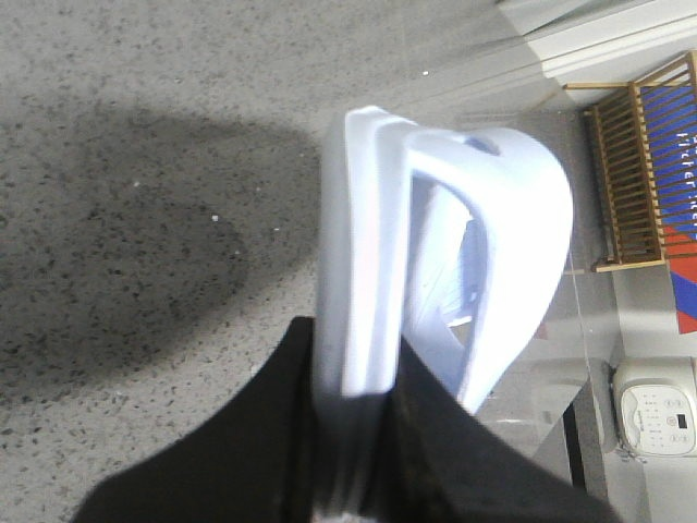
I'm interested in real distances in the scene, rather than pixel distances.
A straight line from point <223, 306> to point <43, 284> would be 9.0 cm long.
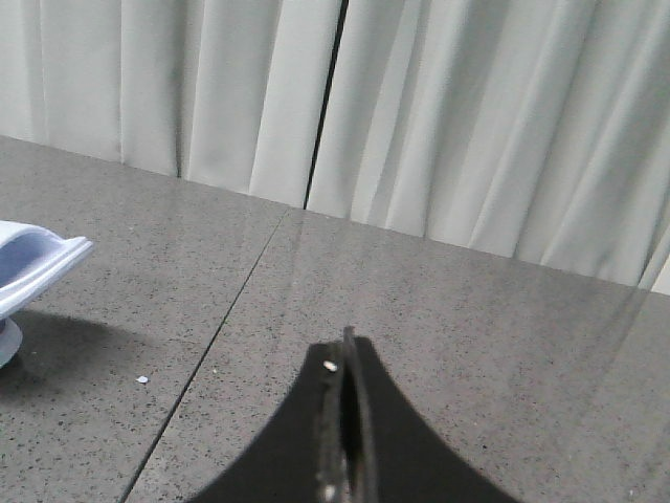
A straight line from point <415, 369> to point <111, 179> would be 50.9 cm long.
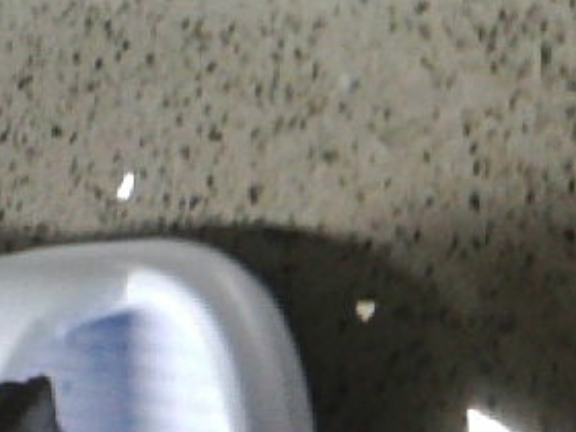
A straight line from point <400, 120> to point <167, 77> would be 5.1 cm long.
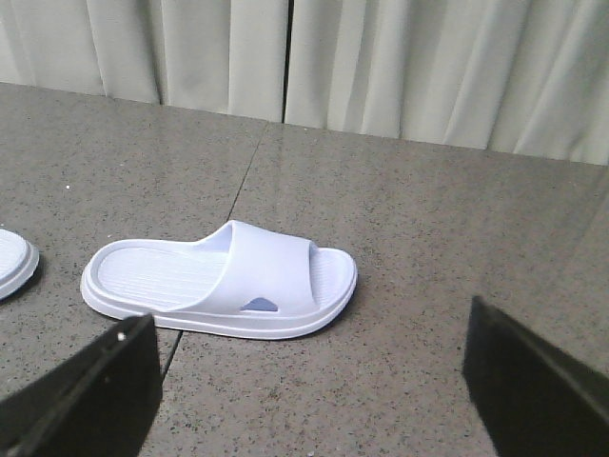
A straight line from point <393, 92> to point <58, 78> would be 53.0 cm long.
